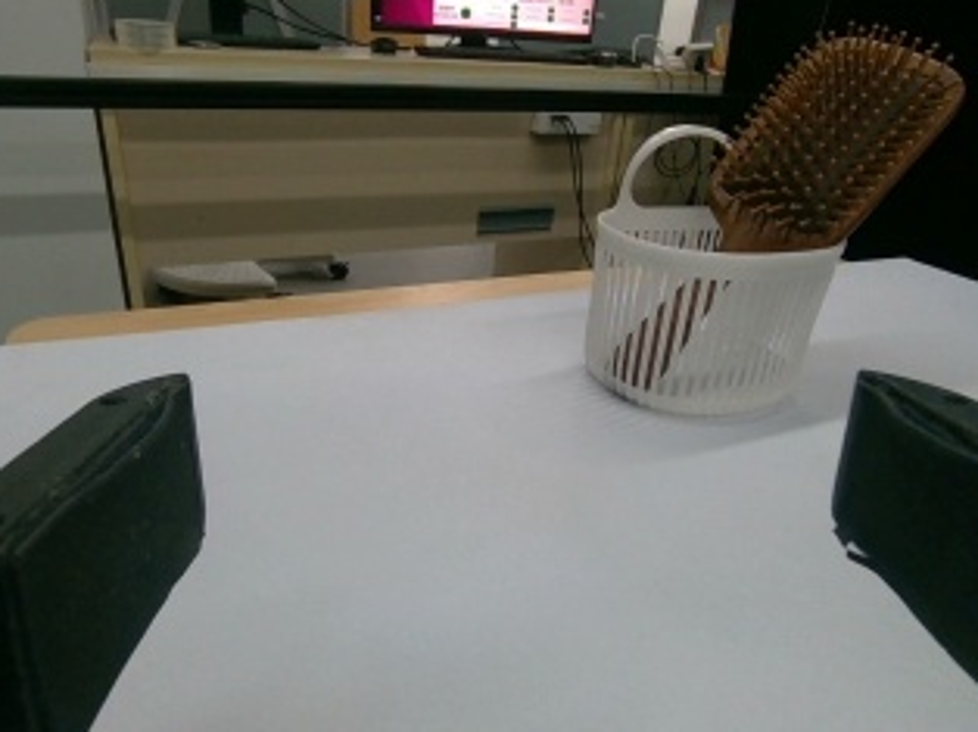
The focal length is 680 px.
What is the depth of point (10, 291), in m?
1.27
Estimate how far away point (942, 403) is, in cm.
7.9
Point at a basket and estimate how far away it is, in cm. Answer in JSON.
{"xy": [702, 313], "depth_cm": 33.8}
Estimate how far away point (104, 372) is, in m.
0.38
